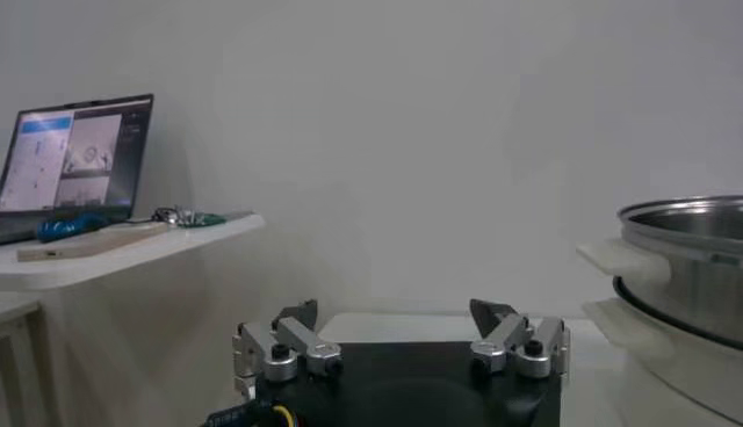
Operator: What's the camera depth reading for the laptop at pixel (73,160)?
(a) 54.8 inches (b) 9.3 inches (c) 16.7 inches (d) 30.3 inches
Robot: (d) 30.3 inches
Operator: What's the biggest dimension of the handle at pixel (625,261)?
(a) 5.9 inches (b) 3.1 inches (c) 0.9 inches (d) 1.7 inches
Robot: (b) 3.1 inches
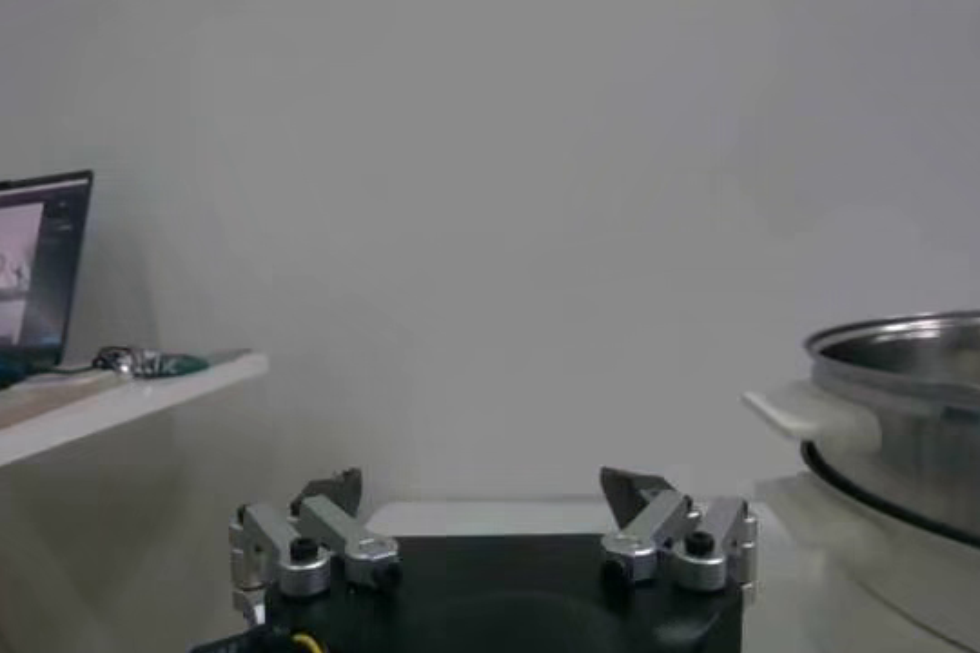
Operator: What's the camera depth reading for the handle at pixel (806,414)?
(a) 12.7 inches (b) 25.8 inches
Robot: (a) 12.7 inches
